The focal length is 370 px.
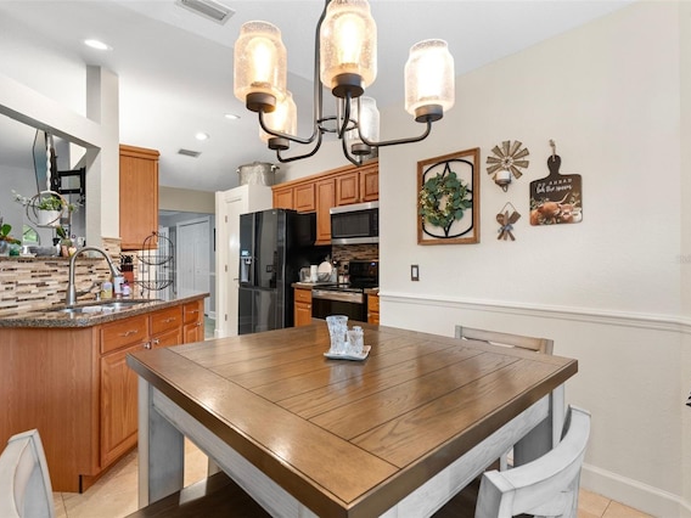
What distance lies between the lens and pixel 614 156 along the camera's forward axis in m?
1.93

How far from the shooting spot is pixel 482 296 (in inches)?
95.6

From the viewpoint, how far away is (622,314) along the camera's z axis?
1896 mm

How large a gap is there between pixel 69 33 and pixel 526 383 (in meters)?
3.13

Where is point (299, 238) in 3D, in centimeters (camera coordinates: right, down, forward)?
(-55, -24, 443)

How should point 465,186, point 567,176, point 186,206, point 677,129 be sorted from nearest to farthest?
point 677,129 < point 567,176 < point 465,186 < point 186,206

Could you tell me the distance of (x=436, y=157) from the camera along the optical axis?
266cm

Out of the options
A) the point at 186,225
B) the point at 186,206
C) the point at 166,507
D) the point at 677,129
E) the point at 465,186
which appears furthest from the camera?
the point at 186,225

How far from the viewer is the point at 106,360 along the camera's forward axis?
187 cm

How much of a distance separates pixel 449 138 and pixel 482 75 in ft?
1.36

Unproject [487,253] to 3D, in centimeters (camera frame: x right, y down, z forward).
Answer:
(90, -4, 241)

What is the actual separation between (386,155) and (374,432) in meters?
2.56

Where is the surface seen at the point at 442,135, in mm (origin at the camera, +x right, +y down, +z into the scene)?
(666, -857, 2620)

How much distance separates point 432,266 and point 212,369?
1907 millimetres

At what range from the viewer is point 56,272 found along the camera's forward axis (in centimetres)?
234

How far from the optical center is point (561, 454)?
25.0 inches

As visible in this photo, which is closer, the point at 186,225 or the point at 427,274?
the point at 427,274

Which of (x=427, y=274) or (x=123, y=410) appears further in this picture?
(x=427, y=274)

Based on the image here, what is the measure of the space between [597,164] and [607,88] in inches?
15.1

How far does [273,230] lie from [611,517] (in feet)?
12.0

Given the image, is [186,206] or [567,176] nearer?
[567,176]

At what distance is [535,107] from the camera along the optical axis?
220 cm

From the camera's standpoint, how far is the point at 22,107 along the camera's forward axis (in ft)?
6.90
